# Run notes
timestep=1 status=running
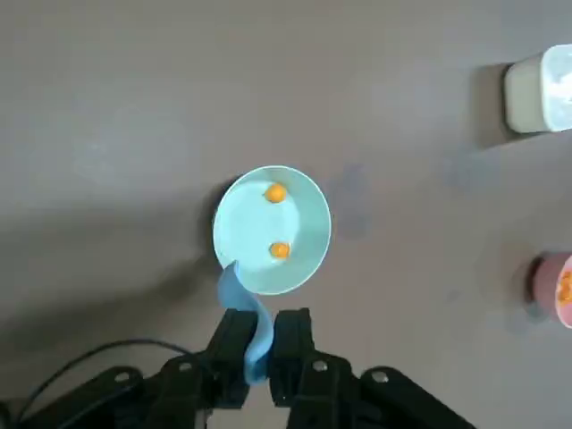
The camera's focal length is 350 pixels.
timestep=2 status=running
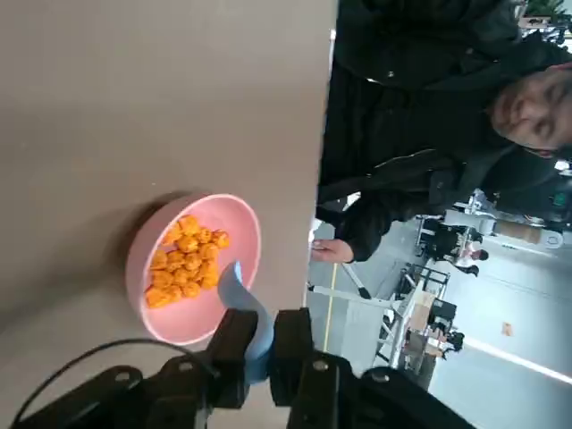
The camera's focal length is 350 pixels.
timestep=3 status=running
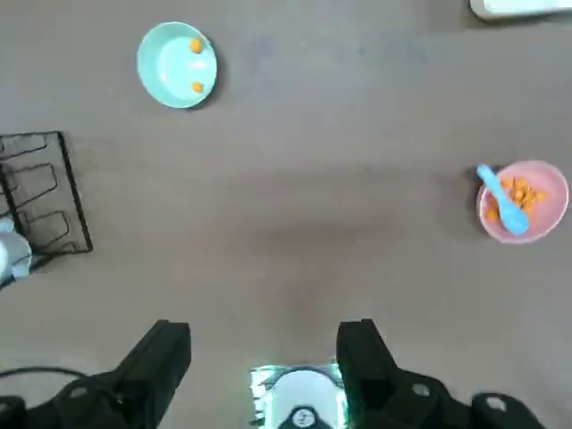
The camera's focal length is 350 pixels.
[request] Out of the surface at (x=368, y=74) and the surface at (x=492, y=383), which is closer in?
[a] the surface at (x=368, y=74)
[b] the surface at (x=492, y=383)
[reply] [a] the surface at (x=368, y=74)
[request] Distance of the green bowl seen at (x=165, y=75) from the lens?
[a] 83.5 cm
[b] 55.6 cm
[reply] [b] 55.6 cm
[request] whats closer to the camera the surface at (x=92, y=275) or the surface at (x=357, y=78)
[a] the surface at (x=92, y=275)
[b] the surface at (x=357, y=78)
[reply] [b] the surface at (x=357, y=78)
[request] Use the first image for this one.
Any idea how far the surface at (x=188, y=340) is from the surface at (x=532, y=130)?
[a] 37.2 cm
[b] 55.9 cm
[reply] [b] 55.9 cm
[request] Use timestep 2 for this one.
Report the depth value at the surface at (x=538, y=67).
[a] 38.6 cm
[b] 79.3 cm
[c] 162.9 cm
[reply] [b] 79.3 cm
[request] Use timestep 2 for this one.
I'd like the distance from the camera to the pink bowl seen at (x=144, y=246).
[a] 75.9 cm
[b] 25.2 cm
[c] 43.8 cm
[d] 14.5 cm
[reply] [b] 25.2 cm
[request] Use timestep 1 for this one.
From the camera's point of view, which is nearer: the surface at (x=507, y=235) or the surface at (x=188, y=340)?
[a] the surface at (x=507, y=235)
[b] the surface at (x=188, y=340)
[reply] [b] the surface at (x=188, y=340)
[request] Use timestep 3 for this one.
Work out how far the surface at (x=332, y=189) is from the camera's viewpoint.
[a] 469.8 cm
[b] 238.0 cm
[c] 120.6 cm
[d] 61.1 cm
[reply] [d] 61.1 cm
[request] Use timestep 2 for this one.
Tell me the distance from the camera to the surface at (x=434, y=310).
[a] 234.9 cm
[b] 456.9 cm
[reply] [a] 234.9 cm
